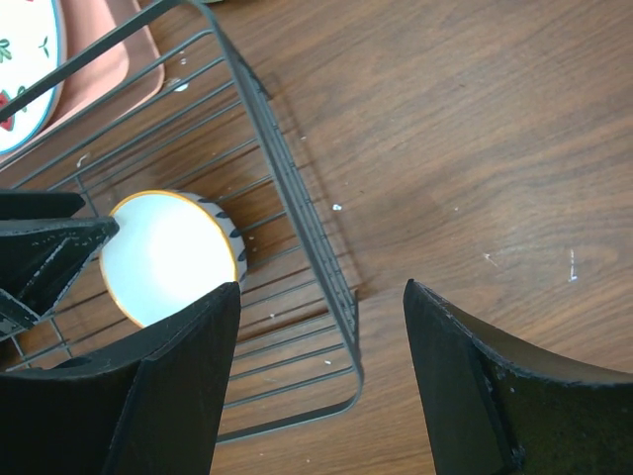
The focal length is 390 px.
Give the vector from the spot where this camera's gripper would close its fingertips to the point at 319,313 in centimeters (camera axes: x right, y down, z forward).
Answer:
(-0.3, 4.3, 19.3)

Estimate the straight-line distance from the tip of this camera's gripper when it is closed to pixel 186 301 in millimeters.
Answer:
170

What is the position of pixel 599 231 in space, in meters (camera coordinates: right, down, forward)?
(0.199, -0.009, 0.278)

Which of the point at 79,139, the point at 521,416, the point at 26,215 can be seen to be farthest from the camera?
the point at 79,139

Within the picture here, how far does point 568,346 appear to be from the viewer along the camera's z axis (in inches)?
11.82

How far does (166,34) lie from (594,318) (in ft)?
1.343

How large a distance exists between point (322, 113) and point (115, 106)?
178 mm

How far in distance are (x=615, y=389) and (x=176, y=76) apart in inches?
14.19

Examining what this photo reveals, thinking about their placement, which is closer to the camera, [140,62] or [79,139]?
[140,62]

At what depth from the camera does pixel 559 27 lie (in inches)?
10.17

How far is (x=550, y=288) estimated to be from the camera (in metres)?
0.294

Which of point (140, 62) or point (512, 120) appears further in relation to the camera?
point (140, 62)

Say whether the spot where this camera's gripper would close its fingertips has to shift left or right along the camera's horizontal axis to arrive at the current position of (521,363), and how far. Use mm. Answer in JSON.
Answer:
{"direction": "right", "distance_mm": 38}

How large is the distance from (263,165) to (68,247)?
0.504 ft

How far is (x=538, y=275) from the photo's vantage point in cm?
29.4

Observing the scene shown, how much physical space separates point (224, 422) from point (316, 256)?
0.866 feet

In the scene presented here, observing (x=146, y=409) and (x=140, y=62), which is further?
(x=140, y=62)

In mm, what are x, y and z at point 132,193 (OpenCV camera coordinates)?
(-180, -47, 361)

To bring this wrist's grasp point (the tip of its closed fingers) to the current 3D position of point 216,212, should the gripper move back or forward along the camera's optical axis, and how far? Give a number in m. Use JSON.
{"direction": "forward", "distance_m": 0.121}

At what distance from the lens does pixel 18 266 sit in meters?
0.227

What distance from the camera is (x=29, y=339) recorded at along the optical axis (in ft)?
1.413

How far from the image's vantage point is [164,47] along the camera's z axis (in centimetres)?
32.3

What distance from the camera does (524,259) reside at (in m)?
0.294

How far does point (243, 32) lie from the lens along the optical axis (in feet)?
1.005

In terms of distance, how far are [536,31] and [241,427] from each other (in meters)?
0.420

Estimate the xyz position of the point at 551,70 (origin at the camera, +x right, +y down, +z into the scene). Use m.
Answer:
(0.156, -0.119, 0.264)

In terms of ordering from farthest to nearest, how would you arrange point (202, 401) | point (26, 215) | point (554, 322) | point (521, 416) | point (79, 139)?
point (79, 139)
point (554, 322)
point (26, 215)
point (202, 401)
point (521, 416)
